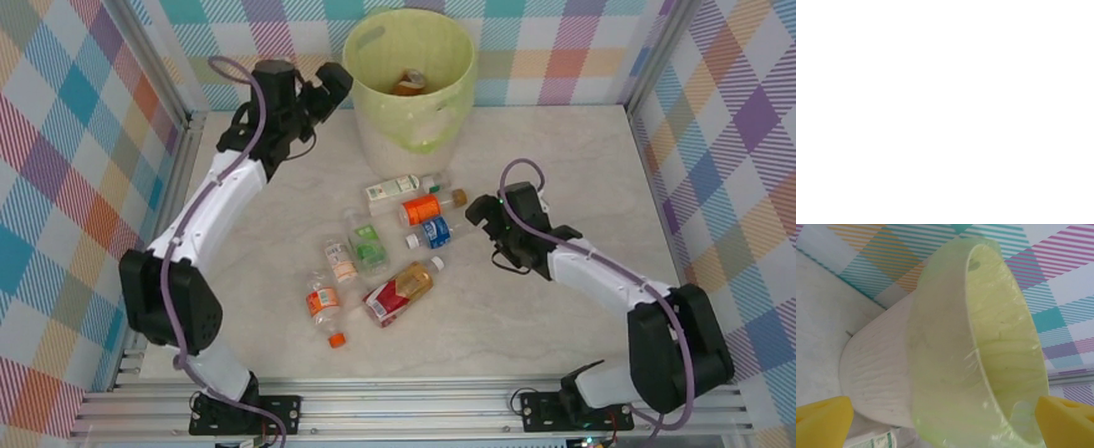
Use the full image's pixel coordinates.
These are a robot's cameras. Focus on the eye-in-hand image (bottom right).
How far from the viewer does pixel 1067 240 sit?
0.289m

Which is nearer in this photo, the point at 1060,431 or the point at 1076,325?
the point at 1060,431

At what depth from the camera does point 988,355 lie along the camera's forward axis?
394 mm

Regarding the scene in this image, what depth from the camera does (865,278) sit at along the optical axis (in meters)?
0.402

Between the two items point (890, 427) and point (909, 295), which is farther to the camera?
point (890, 427)

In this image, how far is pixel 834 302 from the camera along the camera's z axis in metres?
0.368

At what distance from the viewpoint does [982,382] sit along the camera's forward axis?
143mm

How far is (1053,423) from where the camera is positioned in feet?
0.263

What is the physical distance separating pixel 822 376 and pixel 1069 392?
2.647 feet

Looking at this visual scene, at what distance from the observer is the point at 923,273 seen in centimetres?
23.3

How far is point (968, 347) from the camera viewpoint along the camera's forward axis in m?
0.145

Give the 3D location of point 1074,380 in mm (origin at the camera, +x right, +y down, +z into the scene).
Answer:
(495, 163, 679)

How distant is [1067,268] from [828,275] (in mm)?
466

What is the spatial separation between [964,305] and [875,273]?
0.305m

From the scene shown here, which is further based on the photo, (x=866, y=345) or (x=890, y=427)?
(x=890, y=427)

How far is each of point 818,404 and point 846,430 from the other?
20mm

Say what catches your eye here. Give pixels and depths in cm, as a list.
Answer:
- pale yellow-green bag liner (1005,341): 37.9 cm

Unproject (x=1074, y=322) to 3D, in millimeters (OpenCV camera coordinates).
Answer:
(328, -36, 448)
